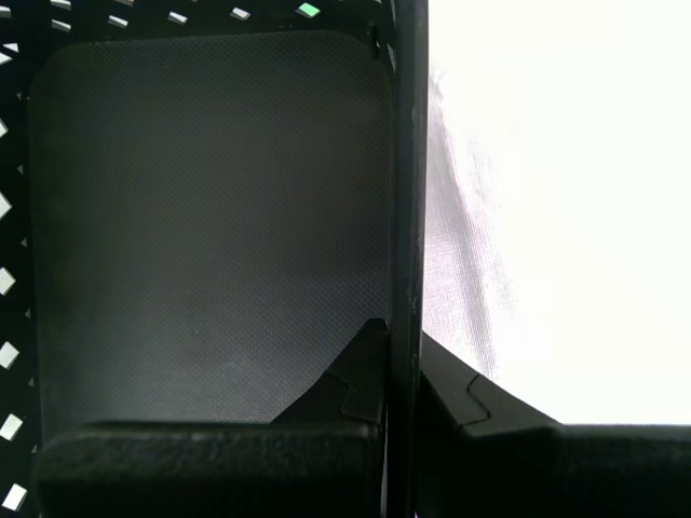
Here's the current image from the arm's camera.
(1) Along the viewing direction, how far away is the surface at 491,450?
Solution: 47 mm
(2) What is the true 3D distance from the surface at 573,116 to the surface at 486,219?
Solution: 61 mm
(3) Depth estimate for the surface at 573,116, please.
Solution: 186 mm
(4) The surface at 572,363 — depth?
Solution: 186 mm
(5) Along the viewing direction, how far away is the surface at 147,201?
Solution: 171 mm
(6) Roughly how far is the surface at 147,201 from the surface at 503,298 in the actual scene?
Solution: 159 mm
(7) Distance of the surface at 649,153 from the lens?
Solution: 185 mm
